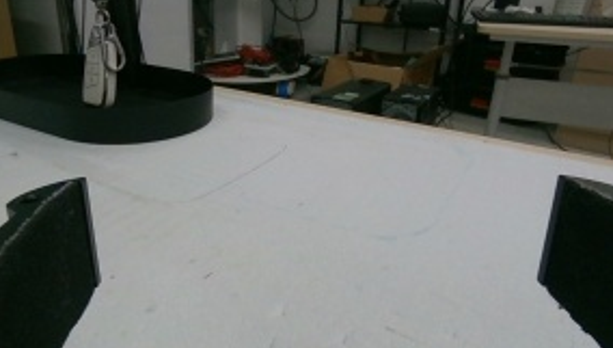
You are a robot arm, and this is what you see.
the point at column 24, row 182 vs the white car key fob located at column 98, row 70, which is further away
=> the white car key fob located at column 98, row 70
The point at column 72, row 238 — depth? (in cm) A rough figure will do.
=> 8 cm
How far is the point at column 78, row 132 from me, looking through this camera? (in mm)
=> 366 mm
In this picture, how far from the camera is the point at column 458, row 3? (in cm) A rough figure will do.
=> 298 cm
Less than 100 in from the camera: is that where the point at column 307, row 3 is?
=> no
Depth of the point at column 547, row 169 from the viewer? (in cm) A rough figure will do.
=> 36 cm
